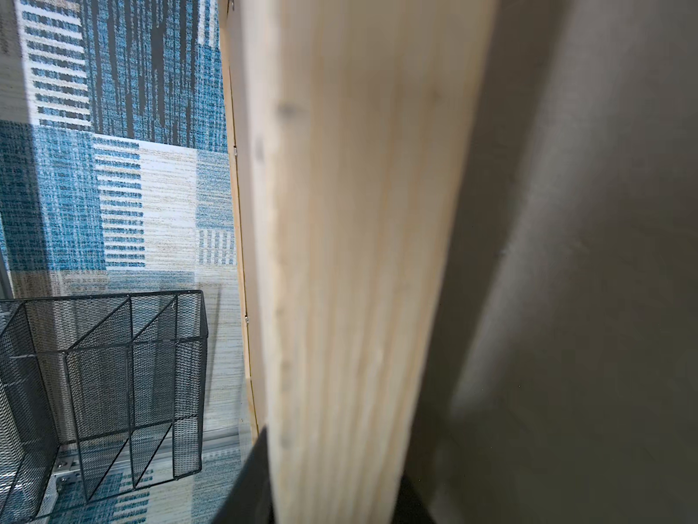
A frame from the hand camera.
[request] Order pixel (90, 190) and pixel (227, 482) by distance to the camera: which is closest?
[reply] pixel (90, 190)
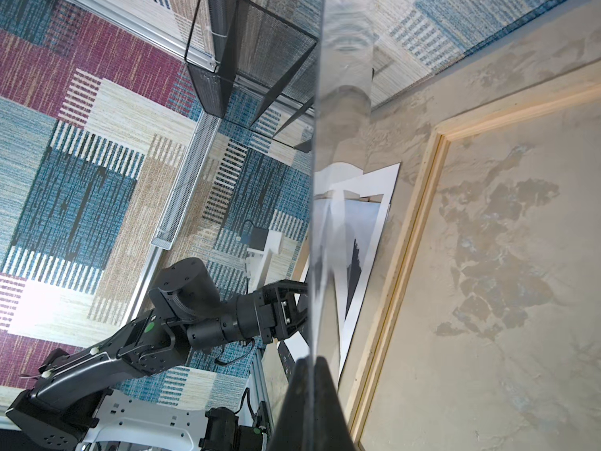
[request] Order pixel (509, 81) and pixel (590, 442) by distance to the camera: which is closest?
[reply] pixel (590, 442)
